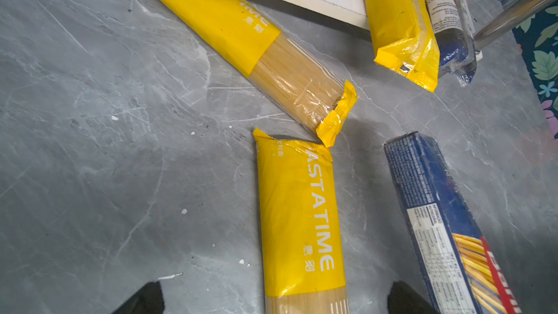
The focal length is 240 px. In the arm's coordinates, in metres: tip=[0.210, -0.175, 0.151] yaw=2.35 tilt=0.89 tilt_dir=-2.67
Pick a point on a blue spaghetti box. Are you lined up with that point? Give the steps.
Blue spaghetti box: pixel (470, 294)
Going straight down, the gripper lands at: (219, 275)
Offset right in the picture ≈ 0.174 m
Offset up in the picture ≈ -0.012 m
Picture right, in the arm's axes = (cos(yaw), sin(yaw)) = (cos(2.35), sin(2.35)) = (-0.703, 0.711)
Picture up, in the arm's axes = (-sin(yaw), cos(yaw)) = (-0.711, -0.703)
Move = offset right × picture right + offset up × picture up = 0.174 × (-0.703, 0.711) + (-0.012) × (-0.711, -0.703) = (-0.114, 0.132) m
New position = tip + move = (0.210, -0.175) + (-0.114, 0.132) = (0.096, -0.043) m
Distance to move = √((-0.114)² + 0.132²) = 0.174 m
Lined up (within 0.02 m)? 0.174 ≥ 0.02, so no
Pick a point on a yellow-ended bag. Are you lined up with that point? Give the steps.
Yellow-ended bag: pixel (307, 305)
Going straight down, the gripper lands at: (219, 275)
Offset right in the picture ≈ 0.074 m
Offset up in the picture ≈ -0.022 m
Picture right, in the arm's axes = (cos(yaw), sin(yaw)) = (cos(2.35), sin(2.35)) = (-0.703, 0.711)
Picture up, in the arm's axes = (-sin(yaw), cos(yaw)) = (-0.711, -0.703)
Move = offset right × picture right + offset up × picture up = 0.074 × (-0.703, 0.711) + (-0.022) × (-0.711, -0.703) = (-0.036, 0.068) m
New position = tip + move = (0.210, -0.175) + (-0.036, 0.068) = (0.174, -0.107) m
Distance to move = √((-0.036)² + 0.068²) = 0.077 m
Lined up (within 0.02 m)? 0.077 ≥ 0.02, so no
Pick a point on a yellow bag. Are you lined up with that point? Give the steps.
Yellow bag: pixel (283, 70)
Going straight down, the gripper lands at: (219, 275)
Offset right in the picture ≈ 0.049 m
Offset up in the picture ≈ 0.198 m
Picture right, in the arm's axes = (cos(yaw), sin(yaw)) = (cos(2.35), sin(2.35)) = (-0.703, 0.711)
Picture up, in the arm's axes = (-sin(yaw), cos(yaw)) = (-0.711, -0.703)
Move = offset right × picture right + offset up × picture up = 0.049 × (-0.703, 0.711) + 0.198 × (-0.711, -0.703) = (-0.175, -0.104) m
New position = tip + move = (0.210, -0.175) + (-0.175, -0.104) = (0.035, -0.279) m
Distance to move = √((-0.175)² + (-0.104)²) = 0.204 m
Lined up (within 0.02 m)? 0.204 ≥ 0.02, so no
